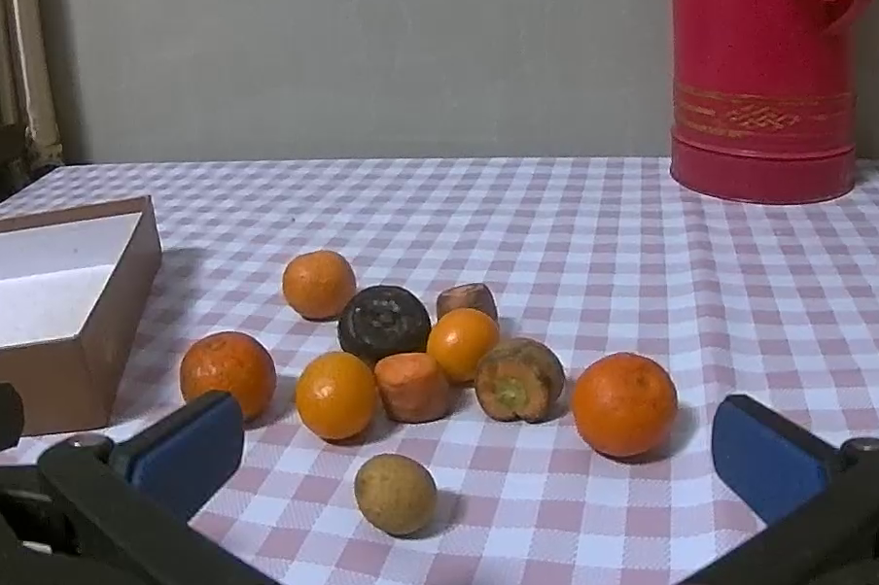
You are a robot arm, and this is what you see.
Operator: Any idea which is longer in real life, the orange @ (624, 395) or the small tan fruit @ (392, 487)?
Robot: The orange
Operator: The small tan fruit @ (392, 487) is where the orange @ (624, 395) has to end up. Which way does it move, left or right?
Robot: Left
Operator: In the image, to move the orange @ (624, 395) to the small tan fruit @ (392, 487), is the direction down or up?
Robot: Down
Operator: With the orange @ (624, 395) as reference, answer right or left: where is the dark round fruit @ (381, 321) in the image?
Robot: Left
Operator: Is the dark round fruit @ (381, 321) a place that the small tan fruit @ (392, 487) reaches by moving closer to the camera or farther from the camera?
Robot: Farther
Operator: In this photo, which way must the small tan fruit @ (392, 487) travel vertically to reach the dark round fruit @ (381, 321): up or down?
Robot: Up
